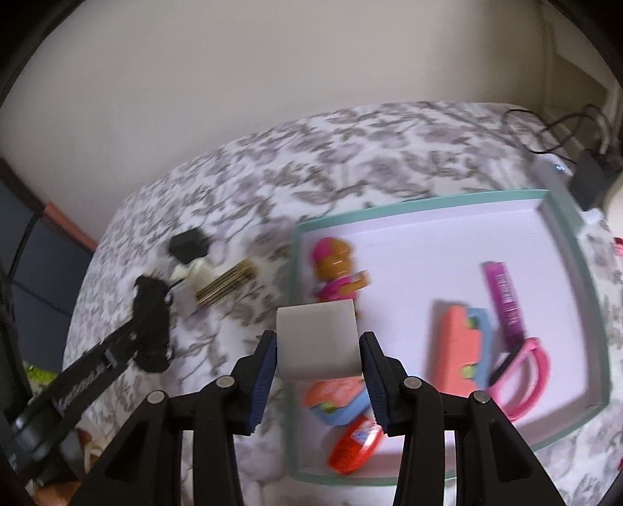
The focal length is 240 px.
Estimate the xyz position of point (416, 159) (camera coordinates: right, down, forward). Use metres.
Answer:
(0.129, -0.149, 0.265)

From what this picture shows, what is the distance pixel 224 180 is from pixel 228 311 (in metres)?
0.263

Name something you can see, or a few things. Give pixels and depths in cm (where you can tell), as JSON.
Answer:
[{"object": "pink scissors", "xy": [523, 368]}, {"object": "white block", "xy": [317, 341], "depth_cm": 11.5}]

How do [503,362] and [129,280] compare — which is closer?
[503,362]

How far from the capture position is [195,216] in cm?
36.7

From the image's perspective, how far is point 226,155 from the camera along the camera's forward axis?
44.6cm

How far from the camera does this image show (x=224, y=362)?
0.756 ft

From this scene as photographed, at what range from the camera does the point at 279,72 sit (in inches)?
13.23

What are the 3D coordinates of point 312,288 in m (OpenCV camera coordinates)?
(-0.004, 0.013, 0.232)

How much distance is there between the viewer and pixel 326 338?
4.53 inches

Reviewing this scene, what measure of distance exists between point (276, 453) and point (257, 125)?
56.9 cm

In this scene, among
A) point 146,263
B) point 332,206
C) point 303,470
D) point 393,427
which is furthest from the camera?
point 146,263

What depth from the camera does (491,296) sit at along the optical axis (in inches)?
6.63

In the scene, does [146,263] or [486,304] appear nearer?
[486,304]

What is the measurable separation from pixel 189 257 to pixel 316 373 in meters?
0.279

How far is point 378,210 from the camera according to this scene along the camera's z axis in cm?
21.7

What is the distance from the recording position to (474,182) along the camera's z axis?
0.734 feet

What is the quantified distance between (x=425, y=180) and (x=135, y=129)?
73.1 cm
